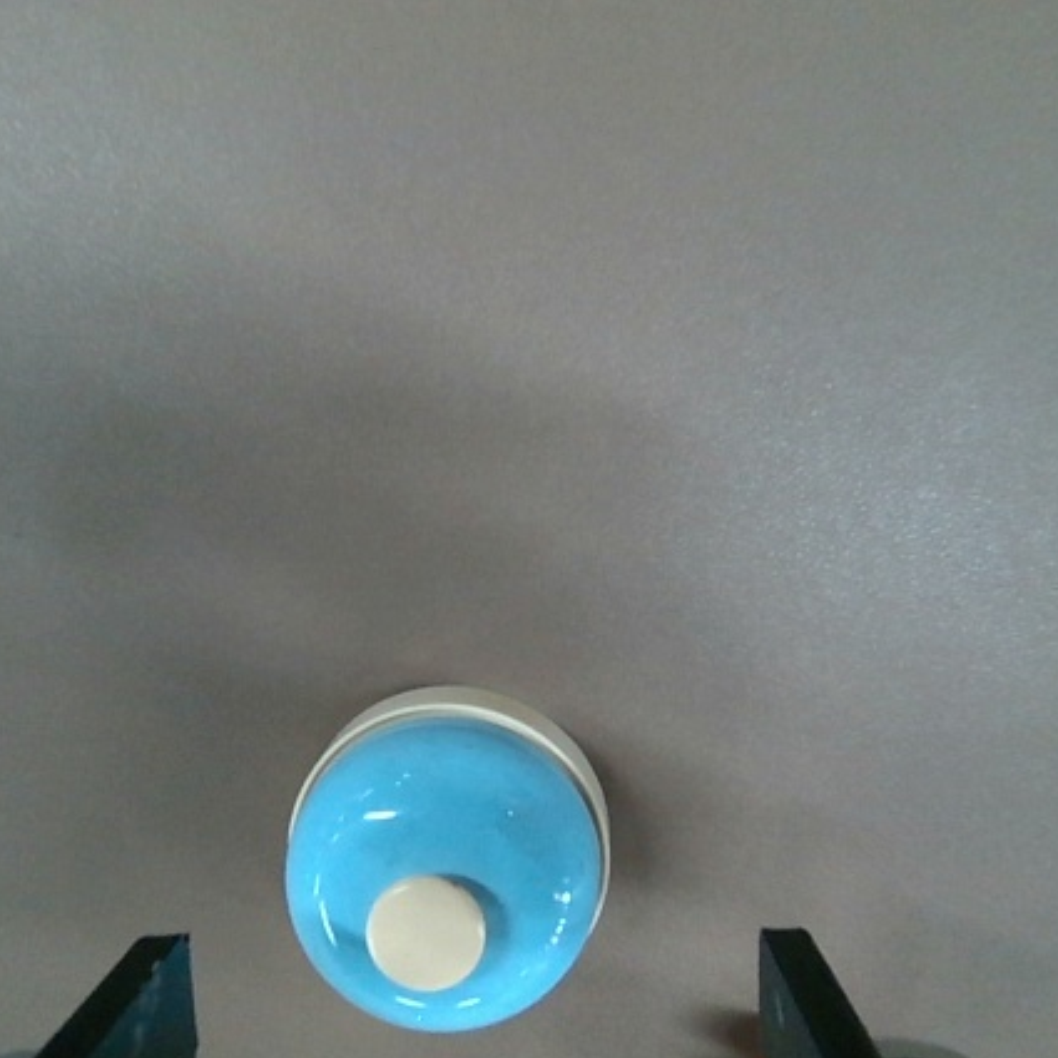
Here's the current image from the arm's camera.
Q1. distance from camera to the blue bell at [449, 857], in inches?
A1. Roughly 6.2 inches.

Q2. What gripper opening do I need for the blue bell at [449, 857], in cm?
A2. Something like 5.6 centimeters.

